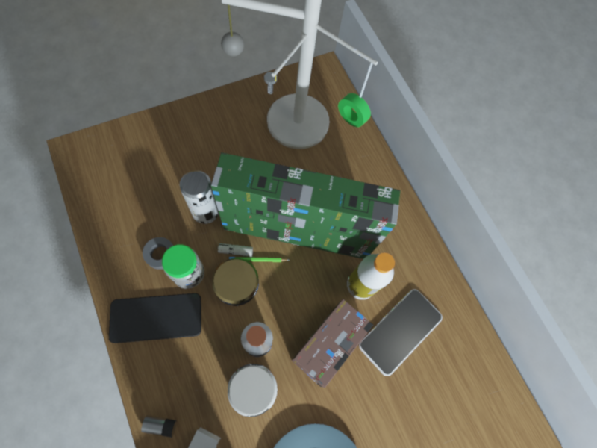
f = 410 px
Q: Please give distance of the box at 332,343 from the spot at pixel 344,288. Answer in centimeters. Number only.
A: 13.3
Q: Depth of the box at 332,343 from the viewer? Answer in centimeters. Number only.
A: 69.5
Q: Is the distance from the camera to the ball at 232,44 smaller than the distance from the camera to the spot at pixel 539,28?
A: yes
